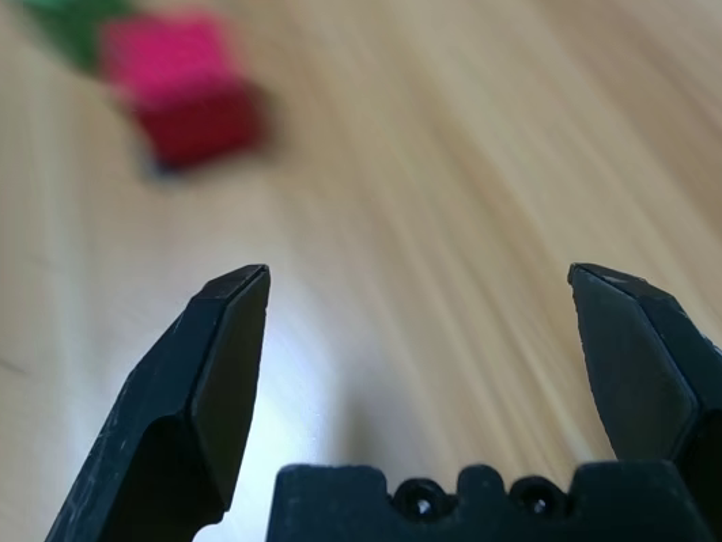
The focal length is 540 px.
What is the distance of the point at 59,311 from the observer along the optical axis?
18.7 cm

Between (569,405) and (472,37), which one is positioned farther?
(472,37)

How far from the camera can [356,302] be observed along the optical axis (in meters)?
0.179

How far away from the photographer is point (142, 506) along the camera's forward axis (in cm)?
7.1

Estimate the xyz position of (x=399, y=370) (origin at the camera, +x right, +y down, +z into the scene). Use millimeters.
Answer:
(12, 31, 167)

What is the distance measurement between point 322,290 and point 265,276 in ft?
0.206

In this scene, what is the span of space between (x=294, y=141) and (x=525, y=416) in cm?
13.2

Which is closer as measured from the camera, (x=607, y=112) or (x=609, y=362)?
(x=609, y=362)

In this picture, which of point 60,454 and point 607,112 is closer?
point 60,454

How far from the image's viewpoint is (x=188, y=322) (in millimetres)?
94

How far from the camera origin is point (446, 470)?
15.2 cm

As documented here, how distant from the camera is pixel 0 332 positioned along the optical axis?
0.185 m

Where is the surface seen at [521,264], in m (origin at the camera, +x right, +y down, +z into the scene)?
(0.054, -0.002, 0.178)

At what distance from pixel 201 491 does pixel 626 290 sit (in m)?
0.083

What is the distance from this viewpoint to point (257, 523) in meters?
0.150

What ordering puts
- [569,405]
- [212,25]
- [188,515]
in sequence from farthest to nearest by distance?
1. [212,25]
2. [569,405]
3. [188,515]

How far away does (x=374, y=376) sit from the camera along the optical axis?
0.167 meters

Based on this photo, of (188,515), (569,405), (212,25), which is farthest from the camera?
(212,25)

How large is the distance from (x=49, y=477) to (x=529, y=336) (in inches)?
6.02

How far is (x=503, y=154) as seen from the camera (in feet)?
0.653

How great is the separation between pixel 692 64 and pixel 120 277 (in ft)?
0.770

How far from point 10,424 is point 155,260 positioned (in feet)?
0.226

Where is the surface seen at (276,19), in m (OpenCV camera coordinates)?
(-0.039, -0.116, 0.244)
